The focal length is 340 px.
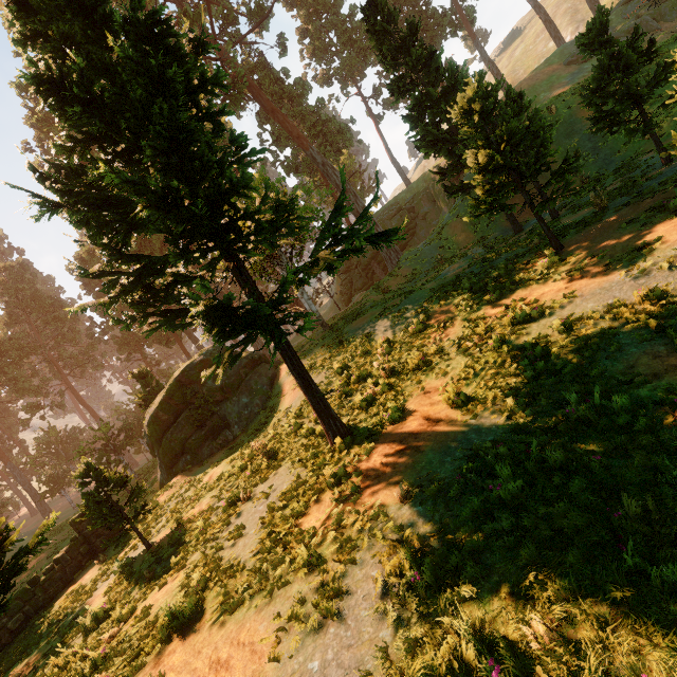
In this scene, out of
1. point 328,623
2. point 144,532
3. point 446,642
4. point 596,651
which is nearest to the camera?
point 596,651

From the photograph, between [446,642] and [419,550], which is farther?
[419,550]

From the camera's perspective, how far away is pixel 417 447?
7.49 m

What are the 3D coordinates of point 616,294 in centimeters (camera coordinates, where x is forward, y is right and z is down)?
(823, 675, -107)

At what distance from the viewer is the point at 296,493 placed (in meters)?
8.22

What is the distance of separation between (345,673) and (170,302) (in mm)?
8527

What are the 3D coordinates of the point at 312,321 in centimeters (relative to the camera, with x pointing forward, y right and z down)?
(539, -41, -28)

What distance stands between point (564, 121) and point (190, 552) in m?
30.8

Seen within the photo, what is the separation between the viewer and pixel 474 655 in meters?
3.16

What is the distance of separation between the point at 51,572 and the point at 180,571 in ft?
30.8

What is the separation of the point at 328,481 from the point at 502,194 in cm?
1069

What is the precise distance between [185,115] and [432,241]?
2553 cm

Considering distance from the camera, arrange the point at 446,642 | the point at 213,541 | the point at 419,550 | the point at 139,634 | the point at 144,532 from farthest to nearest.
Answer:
the point at 144,532
the point at 213,541
the point at 139,634
the point at 419,550
the point at 446,642

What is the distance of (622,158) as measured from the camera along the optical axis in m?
20.1

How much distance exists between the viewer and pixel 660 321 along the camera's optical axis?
22.9ft

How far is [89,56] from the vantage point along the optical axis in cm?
661

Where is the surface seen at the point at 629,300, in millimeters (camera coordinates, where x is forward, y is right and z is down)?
(7852, 6760, -871)

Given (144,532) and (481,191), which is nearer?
(481,191)

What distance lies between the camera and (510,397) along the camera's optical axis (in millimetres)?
7125

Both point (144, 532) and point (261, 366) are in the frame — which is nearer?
point (144, 532)

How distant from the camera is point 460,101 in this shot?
10.7m

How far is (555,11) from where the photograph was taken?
175 ft

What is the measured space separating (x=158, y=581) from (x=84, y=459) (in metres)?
4.74
